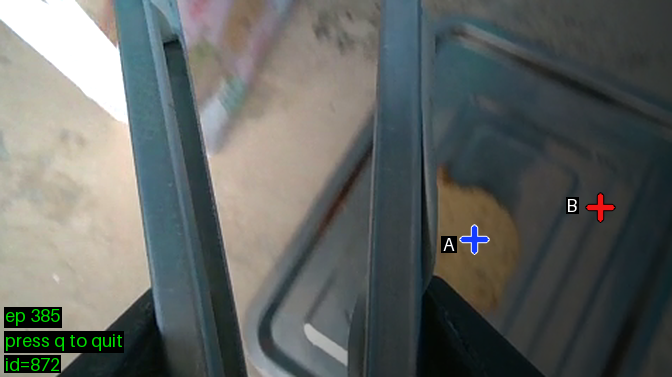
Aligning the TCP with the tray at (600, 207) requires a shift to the right.
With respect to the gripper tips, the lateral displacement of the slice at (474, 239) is 13 centimeters to the right.
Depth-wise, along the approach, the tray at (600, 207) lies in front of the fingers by 29 centimeters.
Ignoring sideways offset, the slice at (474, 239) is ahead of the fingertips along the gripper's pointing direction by 26 centimeters.
